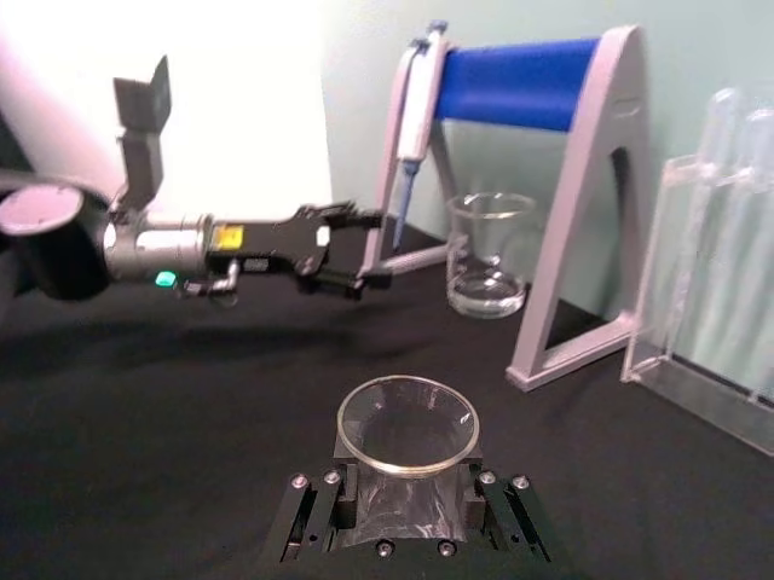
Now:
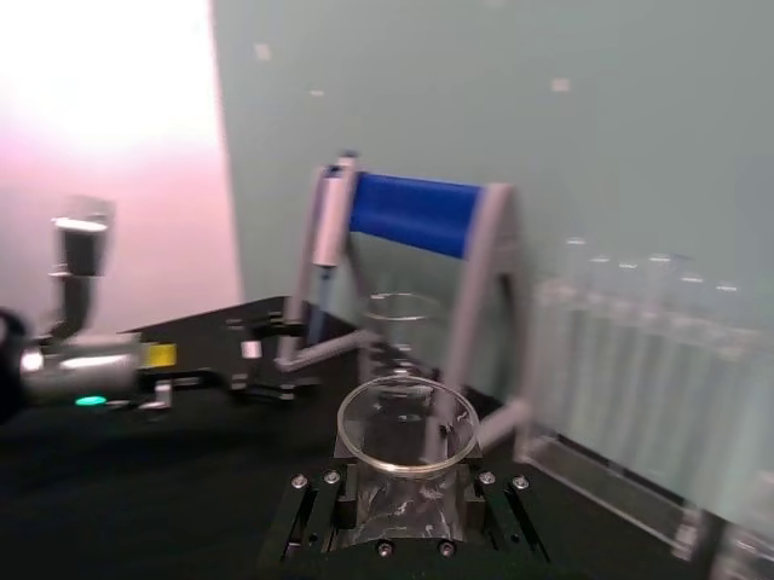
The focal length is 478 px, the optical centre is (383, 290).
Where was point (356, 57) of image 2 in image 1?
out of view
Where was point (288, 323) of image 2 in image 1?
[365, 215]
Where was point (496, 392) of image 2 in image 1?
[600, 308]
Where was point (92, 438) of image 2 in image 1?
[179, 327]
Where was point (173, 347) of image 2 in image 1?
[240, 228]
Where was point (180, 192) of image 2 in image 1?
[270, 105]
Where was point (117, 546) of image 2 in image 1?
[193, 421]
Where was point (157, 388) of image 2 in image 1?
[229, 272]
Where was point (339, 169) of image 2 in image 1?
[426, 46]
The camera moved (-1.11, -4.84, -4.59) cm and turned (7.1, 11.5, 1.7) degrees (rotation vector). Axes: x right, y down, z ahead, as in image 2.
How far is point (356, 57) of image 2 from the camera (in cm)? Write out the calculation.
Match in image 1: out of view, so can't triangulate
Depth ≈ 65.5 cm
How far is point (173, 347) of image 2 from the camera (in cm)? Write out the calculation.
Match in image 1: (240, 228)
Lens distortion: small
With the camera's turn undone = (240, 228) rotated by (-7.1, -11.5, -1.7) degrees = (128, 291)
Parallax in y = 291 - 347 = -56 px
Pixels from centre = 291 - 290 = 1 px
Depth = (focal length · move down - pixels from centre · move ahead) / parallax = (478 · (-4.84) - 1 · (-4.59)) / (-56) = (-2313.52 - (-4.59)) / (-56) = -2308.93 / (-56) = 41.2 cm
